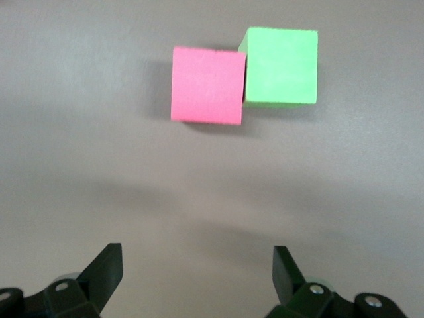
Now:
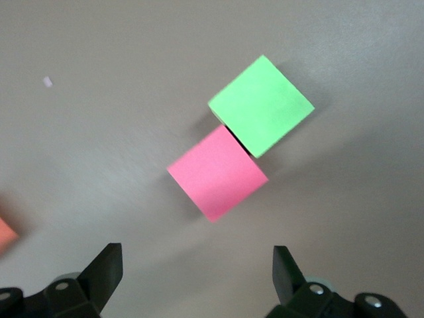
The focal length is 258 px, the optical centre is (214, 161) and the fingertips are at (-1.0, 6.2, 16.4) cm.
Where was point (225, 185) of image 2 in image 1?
[206, 99]
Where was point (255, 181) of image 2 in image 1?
[230, 118]
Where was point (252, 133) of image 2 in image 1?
[259, 80]
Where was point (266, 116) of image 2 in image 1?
[280, 78]
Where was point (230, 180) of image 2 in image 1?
[213, 100]
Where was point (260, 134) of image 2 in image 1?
[264, 86]
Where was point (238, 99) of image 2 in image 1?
[272, 46]
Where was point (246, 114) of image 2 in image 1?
[268, 62]
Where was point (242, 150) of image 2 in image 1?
[242, 86]
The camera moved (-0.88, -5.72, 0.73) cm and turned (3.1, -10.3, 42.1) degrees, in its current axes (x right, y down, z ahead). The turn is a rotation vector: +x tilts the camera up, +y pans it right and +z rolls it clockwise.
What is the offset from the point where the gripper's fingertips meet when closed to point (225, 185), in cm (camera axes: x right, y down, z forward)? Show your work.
Match in image 1: (206, 99)
Lens distortion: small
Without the rotation = (206, 99) rotated by (-3.1, 10.3, -42.1) degrees = (214, 117)
Disparity in y = 117 - 185 = -68 px
Pixels from centre = 117 - 161 = -44 px
Depth = (focal length · move down - pixels from centre · move ahead) / disparity = (258 · (-5.72) - (-44) · 0.73) / (-68) = (-1475.76 - (-32.12)) / (-68) = -1443.64 / (-68) = 21.2 cm
Right of the camera = (x - centre x) · depth / focal length = (225 - 214) · 21.2 / 258 = 0.9 cm
Down from the camera = (y - centre y) · depth / focal length = (185 - 161) · 21.2 / 258 = 2.0 cm
From the fingertips = (right, down, depth) - fingertips = (0.9, 2.0, 21.2) - (-1.0, 6.2, 16.4) = (1.9, -4.2, 4.8) cm
Would closing now pinch that exact spot? no
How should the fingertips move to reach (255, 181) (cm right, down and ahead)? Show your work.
Match in image 1: (230, 118)
Lens distortion: small
Without the rotation = (230, 118) rotated by (-3.1, 10.3, -42.1) degrees = (244, 114)
Disparity in y = 114 - 181 = -67 px
Pixels from centre = 114 - 161 = -47 px
Depth = (focal length · move down - pixels from centre · move ahead) / disparity = (258 · (-5.72) - (-47) · 0.73) / (-67) = (-1475.76 - (-34.31)) / (-67) = -1441.45 / (-67) = 21.5 cm
Right of the camera = (x - centre x) · depth / focal length = (255 - 214) · 21.5 / 258 = 3.4 cm
Down from the camera = (y - centre y) · depth / focal length = (181 - 161) · 21.5 / 258 = 1.7 cm
From the fingertips = (right, down, depth) - fingertips = (3.4, 1.7, 21.5) - (-1.0, 6.2, 16.4) = (4.4, -4.5, 5.1) cm
Would closing now pinch that exact spot? no
